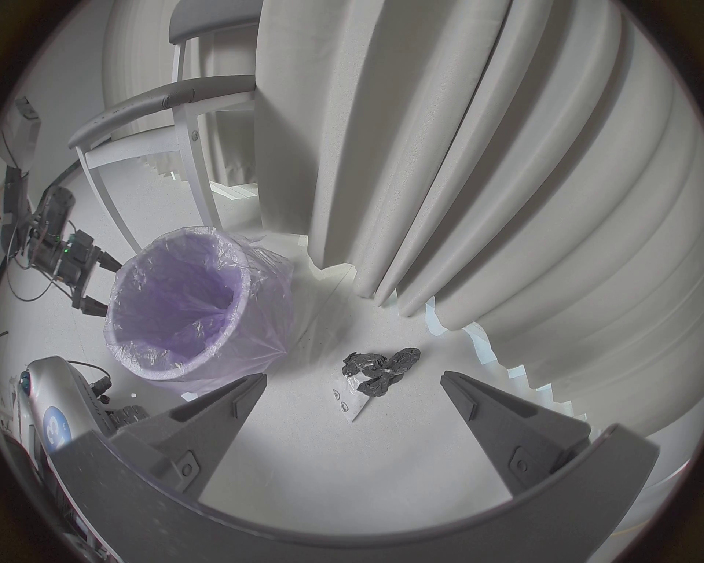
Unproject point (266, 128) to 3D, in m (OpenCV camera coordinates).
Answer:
(-0.182, -0.329, 0.318)

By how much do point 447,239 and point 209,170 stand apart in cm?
90.9

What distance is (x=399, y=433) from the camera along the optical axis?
1.167ft

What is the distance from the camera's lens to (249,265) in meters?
0.242

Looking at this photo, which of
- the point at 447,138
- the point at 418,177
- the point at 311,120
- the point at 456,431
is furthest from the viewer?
the point at 456,431

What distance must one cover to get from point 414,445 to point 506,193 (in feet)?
1.698

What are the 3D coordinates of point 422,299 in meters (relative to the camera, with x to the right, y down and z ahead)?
(0.158, 0.038, 0.413)

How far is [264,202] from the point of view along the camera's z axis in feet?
1.591

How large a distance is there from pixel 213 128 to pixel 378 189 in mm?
656

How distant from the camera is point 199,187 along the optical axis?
235 mm

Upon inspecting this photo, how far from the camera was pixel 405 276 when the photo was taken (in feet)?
1.543

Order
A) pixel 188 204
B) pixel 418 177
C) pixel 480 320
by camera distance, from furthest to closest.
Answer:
1. pixel 188 204
2. pixel 480 320
3. pixel 418 177

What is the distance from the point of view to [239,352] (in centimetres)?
21.1

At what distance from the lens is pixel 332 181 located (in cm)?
31.7

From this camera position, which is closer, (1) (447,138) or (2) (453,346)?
(1) (447,138)

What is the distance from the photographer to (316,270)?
55.8 cm

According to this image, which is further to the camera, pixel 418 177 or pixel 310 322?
pixel 310 322

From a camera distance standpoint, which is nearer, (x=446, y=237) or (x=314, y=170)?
(x=446, y=237)

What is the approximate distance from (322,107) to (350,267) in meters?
0.422

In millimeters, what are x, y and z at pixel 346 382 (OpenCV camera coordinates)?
(-11, 197, 349)

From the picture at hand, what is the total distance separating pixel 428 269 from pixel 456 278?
11.5 centimetres

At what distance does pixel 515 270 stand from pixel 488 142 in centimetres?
24.1

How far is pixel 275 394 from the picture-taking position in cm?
35.5
